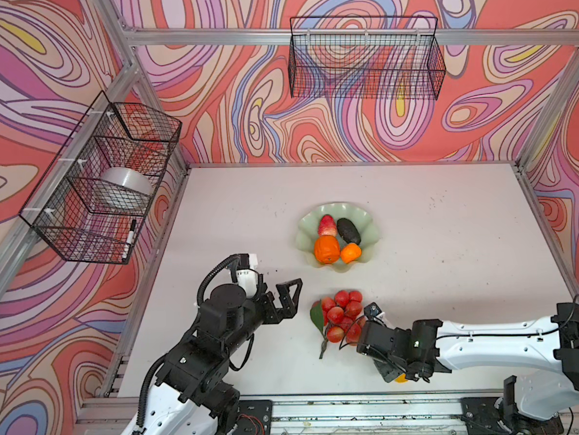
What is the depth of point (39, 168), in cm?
66.8
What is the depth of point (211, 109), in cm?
110.6
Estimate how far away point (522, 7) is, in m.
0.906
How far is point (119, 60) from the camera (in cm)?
93.1
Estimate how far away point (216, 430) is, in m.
0.644
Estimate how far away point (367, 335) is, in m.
0.634
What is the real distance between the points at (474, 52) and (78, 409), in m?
1.286
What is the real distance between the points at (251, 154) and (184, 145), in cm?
22.2
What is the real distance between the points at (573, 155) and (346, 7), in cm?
75.9
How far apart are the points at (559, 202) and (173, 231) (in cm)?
117.2
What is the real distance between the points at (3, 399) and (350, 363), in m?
0.629
